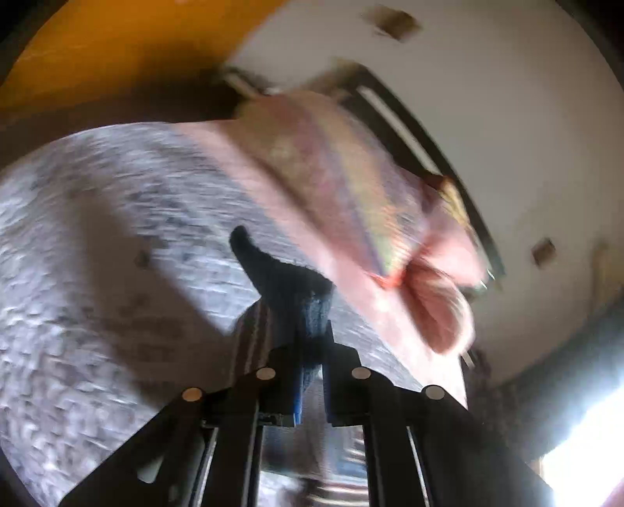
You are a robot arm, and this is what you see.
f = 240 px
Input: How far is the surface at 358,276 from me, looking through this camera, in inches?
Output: 26.2 inches
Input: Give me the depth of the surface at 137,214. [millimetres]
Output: 248 millimetres
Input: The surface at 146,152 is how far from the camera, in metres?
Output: 0.301 metres
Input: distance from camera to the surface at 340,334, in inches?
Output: 17.7 inches
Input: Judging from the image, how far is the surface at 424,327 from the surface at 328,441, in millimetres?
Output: 784 millimetres
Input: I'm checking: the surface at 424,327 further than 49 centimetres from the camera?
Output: yes
